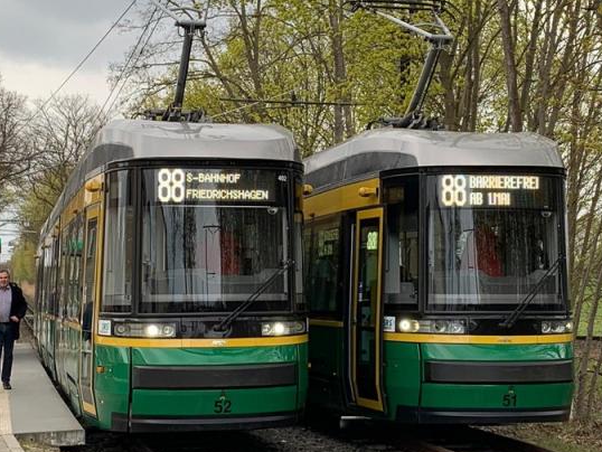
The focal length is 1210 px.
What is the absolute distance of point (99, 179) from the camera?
12100 millimetres

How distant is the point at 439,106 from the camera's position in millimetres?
23478

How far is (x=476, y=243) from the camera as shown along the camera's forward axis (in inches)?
467

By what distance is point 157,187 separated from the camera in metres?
11.3

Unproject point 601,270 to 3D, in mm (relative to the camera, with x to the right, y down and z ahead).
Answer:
(5932, 873, 23742)

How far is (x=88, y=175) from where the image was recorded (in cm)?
1303

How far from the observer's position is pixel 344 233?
13.6 meters

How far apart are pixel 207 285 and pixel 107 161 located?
1.67m

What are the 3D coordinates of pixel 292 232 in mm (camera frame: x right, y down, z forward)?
(-80, 59, 11530)

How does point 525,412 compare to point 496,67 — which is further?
point 496,67

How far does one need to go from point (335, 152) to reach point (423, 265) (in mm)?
3114

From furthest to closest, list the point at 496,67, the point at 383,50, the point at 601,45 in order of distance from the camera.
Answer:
the point at 496,67 → the point at 383,50 → the point at 601,45

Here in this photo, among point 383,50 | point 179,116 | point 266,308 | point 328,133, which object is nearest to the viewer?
point 266,308

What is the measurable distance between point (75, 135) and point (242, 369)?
46.1 m

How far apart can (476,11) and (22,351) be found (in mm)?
16283

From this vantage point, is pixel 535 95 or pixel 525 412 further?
pixel 535 95

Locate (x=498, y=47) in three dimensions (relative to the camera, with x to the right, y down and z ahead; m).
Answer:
(4.35, -3.93, 26.47)

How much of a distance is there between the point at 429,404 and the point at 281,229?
2.23m

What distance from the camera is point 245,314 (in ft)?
36.8

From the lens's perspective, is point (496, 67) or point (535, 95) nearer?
point (535, 95)

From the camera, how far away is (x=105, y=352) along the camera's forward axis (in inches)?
442

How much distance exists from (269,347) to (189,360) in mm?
761

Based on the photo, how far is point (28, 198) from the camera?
205ft
